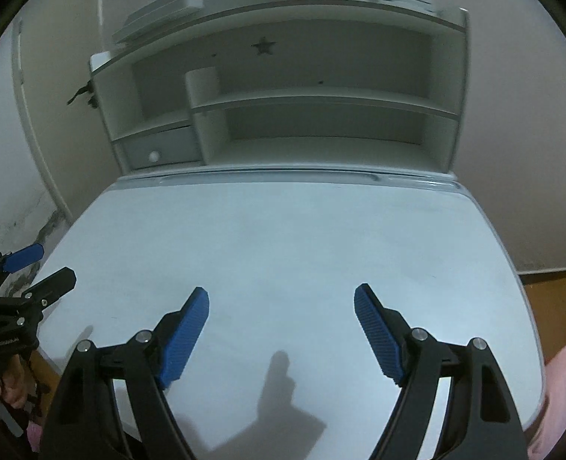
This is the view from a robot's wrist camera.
[request] Which lies at the greater depth: the surface at (x=256, y=84) or the surface at (x=283, y=194)?
A: the surface at (x=256, y=84) B: the surface at (x=283, y=194)
[reply] A: the surface at (x=256, y=84)
[request] What's the distance to the surface at (x=351, y=186) from the camera position?
A: 7.9 in B: 13.2 in C: 4.7 in
[reply] B: 13.2 in
[request] How far is the surface at (x=275, y=124) from where the picture was taken?
A: 11.5 in B: 19.6 in
[reply] B: 19.6 in
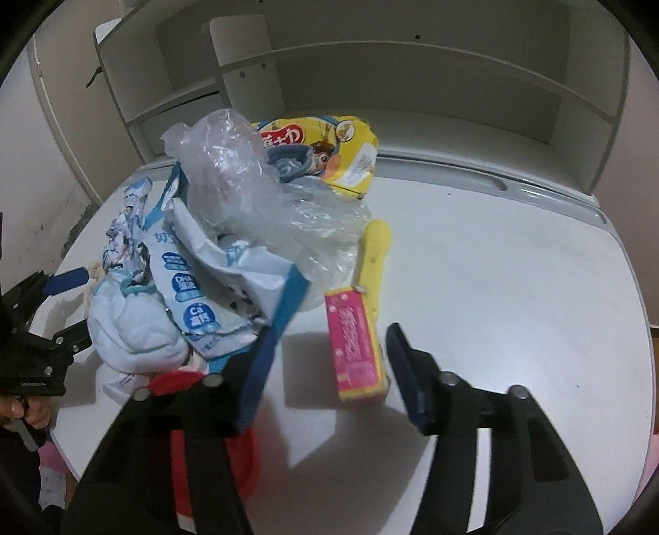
[request] Which lies at the greater depth: the surface at (x=533, y=303) or the surface at (x=508, y=211)?
A: the surface at (x=533, y=303) B: the surface at (x=508, y=211)
[reply] B: the surface at (x=508, y=211)
[request] What's the distance to the surface at (x=251, y=254) from the camera position?
A: 7.7 in B: 4.8 in C: 2.9 in
[reply] B: 4.8 in
[request] How far is the surface at (x=479, y=385) from where the picture was taken?
A: 4.4 in B: 2.1 in C: 0.5 in D: 1.0 in
[reply] A: 4.4 in
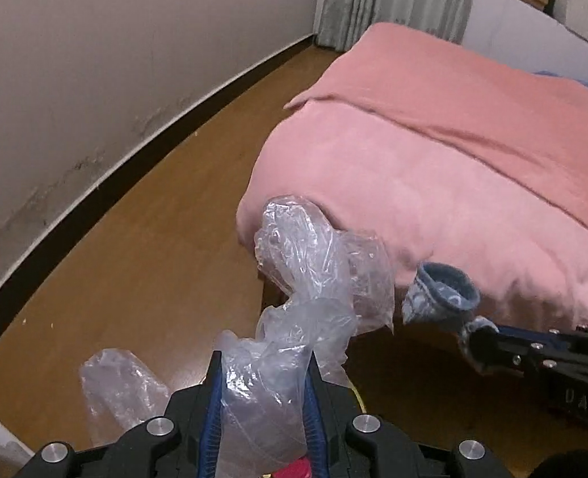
[request] Which lies at the greater depth: the surface at (x=390, y=159) or the surface at (x=382, y=371)?
A: the surface at (x=390, y=159) B: the surface at (x=382, y=371)
[reply] B: the surface at (x=382, y=371)
[request] What's the distance to the surface at (x=385, y=126) from the camera position?
A: 233.3 in B: 25.5 in C: 111.5 in D: 53.3 in
[reply] B: 25.5 in
[request] How far is the surface at (x=24, y=452) from where the picture was taken?
A: 8.7 in B: 17.0 in C: 4.5 in
[reply] B: 17.0 in
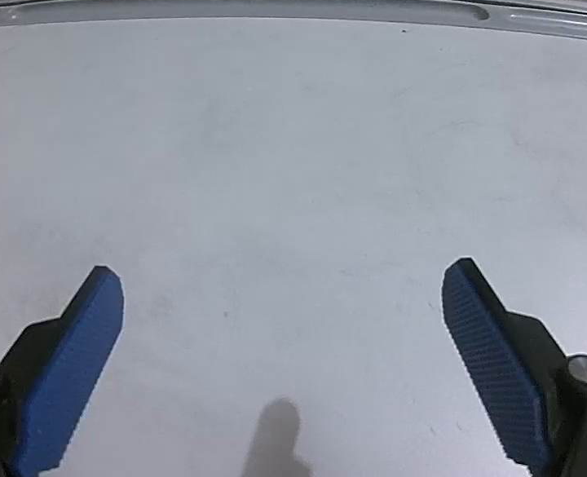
[request] Which lies at the greater depth: the surface at (x=359, y=449) or the surface at (x=15, y=346)?
A: the surface at (x=359, y=449) B: the surface at (x=15, y=346)
[reply] A: the surface at (x=359, y=449)
[request] What's the distance to the surface at (x=50, y=348) from the camera position?
A: 4.6 in B: 3.2 in
[reply] B: 3.2 in
[request] How far is the surface at (x=290, y=232) from where the picture was taken?
A: 8.9 in B: 37.3 in C: 18.3 in
[reply] A: 8.9 in
